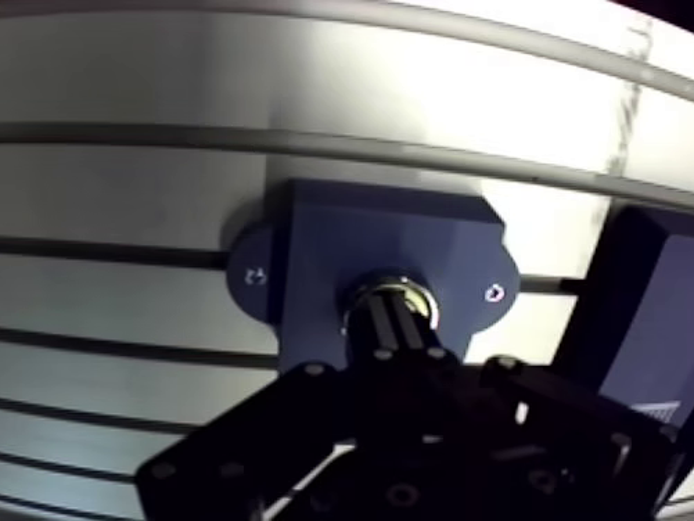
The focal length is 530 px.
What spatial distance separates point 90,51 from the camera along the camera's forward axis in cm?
15.9

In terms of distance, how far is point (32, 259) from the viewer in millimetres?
196

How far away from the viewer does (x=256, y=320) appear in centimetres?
22.0

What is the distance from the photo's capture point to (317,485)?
0.309 feet

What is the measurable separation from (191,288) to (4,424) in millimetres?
154

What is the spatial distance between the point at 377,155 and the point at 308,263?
49 millimetres

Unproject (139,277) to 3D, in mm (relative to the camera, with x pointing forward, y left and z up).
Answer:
(206, 85, -7)

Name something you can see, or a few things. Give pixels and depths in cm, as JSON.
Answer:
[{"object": "metal bearing", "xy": [413, 288], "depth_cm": 18.4}, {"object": "dark blue housing", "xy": [378, 236], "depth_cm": 17.9}]

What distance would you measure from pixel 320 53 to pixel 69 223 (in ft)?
0.384

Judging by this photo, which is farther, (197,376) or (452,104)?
(197,376)

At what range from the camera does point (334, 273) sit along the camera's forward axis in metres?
0.184

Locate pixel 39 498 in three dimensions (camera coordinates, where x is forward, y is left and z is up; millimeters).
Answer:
(276, 195, -155)

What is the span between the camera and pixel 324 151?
192 mm

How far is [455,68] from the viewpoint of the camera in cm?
17.7

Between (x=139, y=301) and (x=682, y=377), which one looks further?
(x=682, y=377)

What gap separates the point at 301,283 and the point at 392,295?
32mm

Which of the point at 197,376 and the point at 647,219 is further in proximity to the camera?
the point at 197,376

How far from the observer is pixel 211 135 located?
186 millimetres
